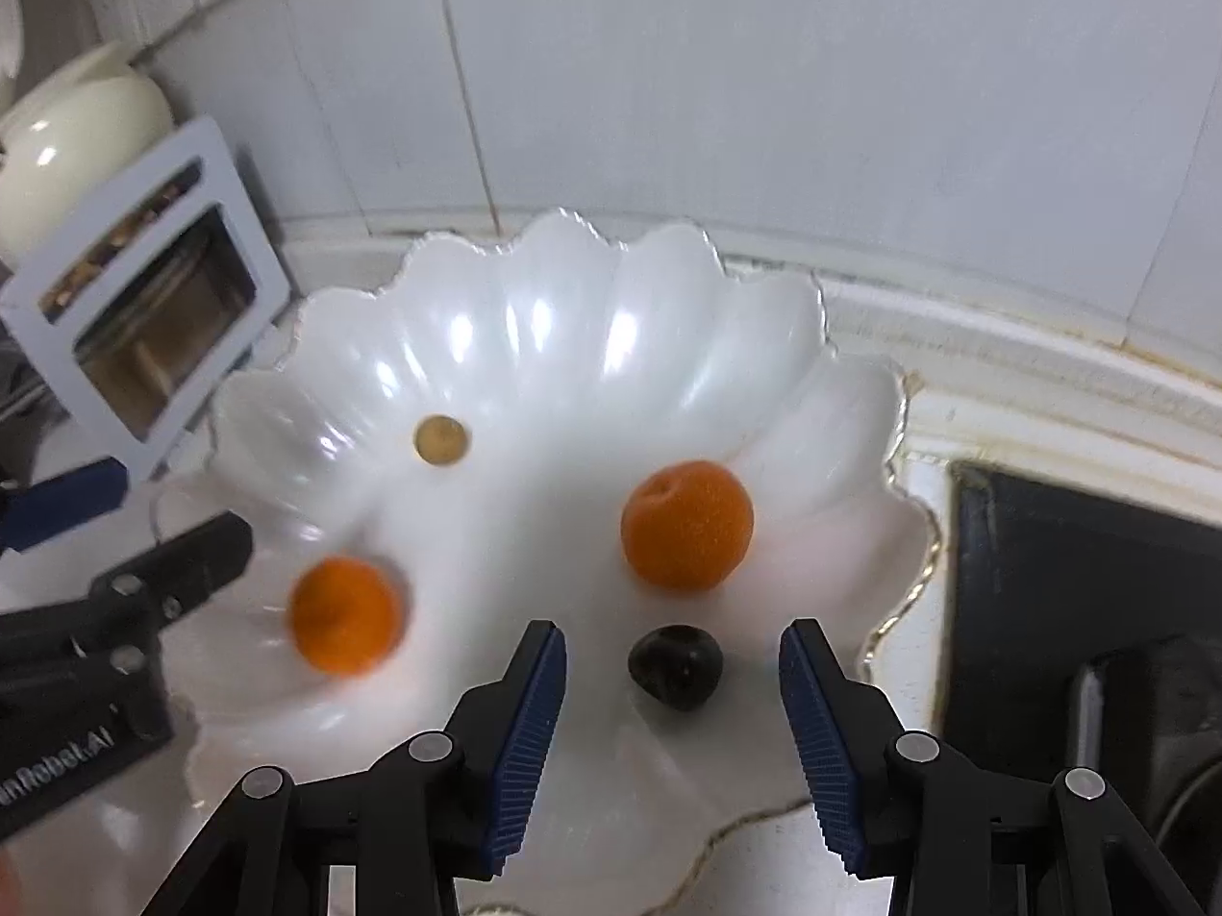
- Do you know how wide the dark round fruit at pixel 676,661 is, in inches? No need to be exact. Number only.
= 1
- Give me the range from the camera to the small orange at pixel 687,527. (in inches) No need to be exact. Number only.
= 7
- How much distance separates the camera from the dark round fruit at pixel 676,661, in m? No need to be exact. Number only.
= 0.18
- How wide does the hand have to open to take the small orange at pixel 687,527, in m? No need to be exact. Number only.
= 0.05
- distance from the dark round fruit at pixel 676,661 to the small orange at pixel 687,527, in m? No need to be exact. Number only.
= 0.04
